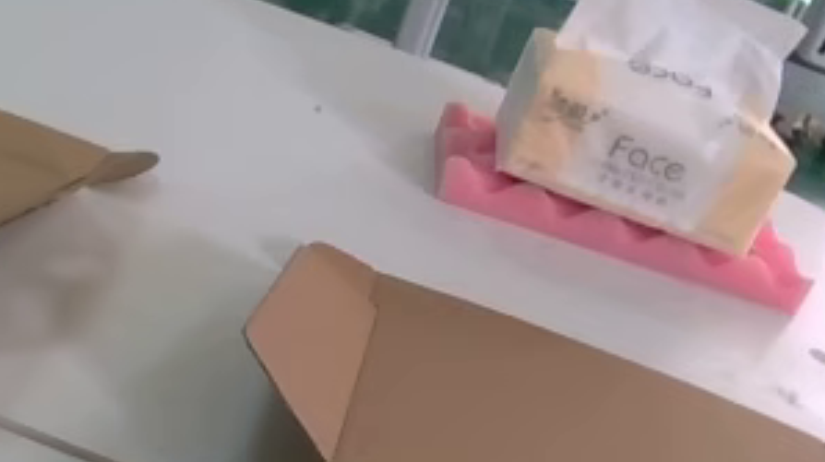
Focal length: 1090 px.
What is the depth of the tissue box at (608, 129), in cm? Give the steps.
Actual size ≈ 16.9 cm
Edge pixels: (508, 93), (782, 191)
Size in pixels = √((782 - 508)² + (191 - 93)²) = 291 px
Depth = focal length × actual size / size in pixels = 1090 × 16.9 / 291 = 63.3 cm
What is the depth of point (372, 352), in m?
0.44
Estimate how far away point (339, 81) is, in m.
0.78
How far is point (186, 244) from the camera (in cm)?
53.9
